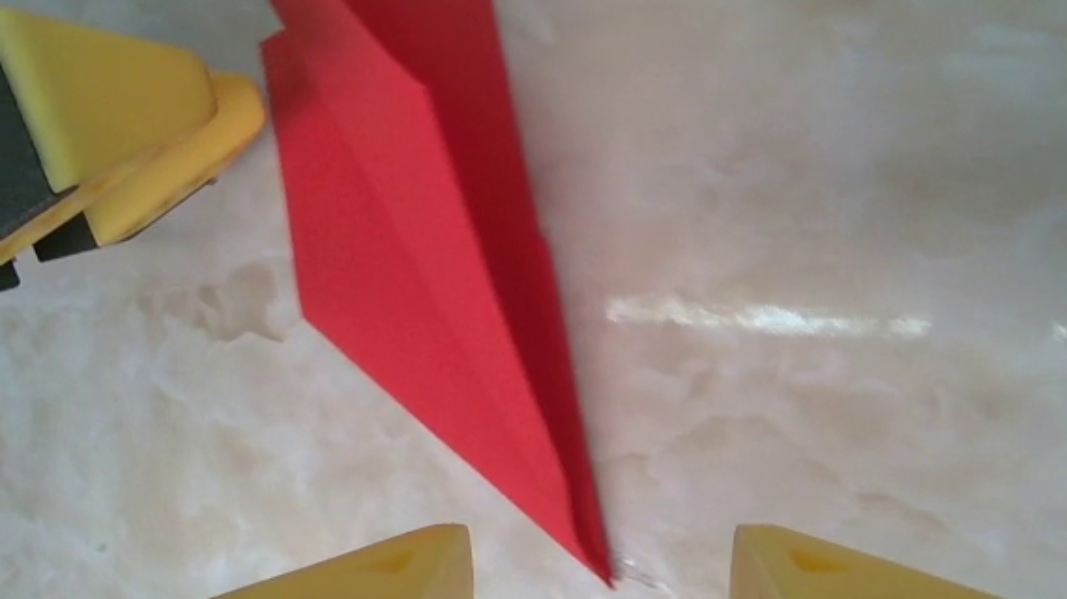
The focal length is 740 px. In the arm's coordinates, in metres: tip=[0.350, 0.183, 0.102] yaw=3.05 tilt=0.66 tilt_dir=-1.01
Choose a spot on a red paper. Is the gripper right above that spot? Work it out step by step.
Red paper: pixel (422, 253)
Going straight down, the gripper lands at: (765, 448)
Error right in the image ≈ -0.092 m
Error up in the image ≈ 0.050 m
Image right, in the arm's axes = (cos(yaw), sin(yaw)) = (cos(3.05), sin(3.05)) = (-0.996, 0.091)
Image up, in the arm's axes = (-sin(yaw), cos(yaw)) = (-0.091, -0.996)
Move = error right · image right + error up · image up = -0.092 · (-0.996, 0.091) + 0.050 · (-0.091, -0.996) = (0.087, -0.058) m
New position = tip + move = (0.350, 0.183) + (0.087, -0.058) = (0.437, 0.125) m
Length of the move = √(0.087² + (-0.058)²) = 0.105 m
Lined up (within 0.02 m)? 0.105 ≥ 0.02, so no
